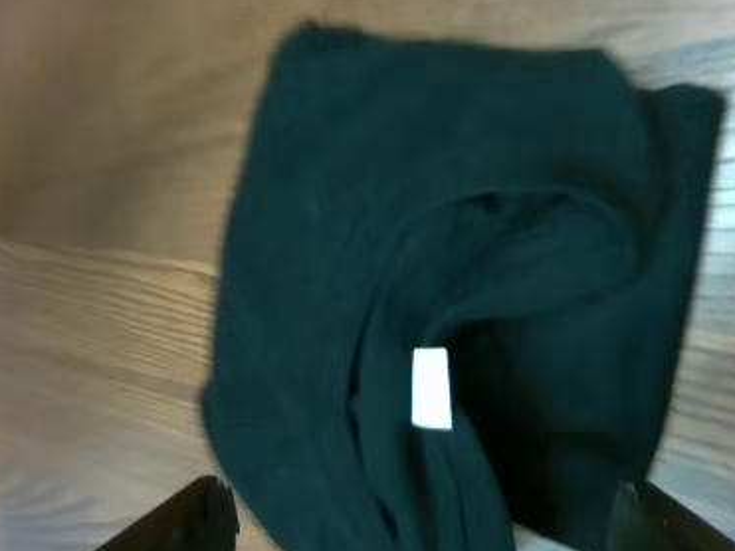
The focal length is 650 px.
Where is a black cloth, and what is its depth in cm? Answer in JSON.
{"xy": [472, 199], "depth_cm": 25.0}
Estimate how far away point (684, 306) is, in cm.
24.6
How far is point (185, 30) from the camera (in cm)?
36.4
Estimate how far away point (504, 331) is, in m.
0.268
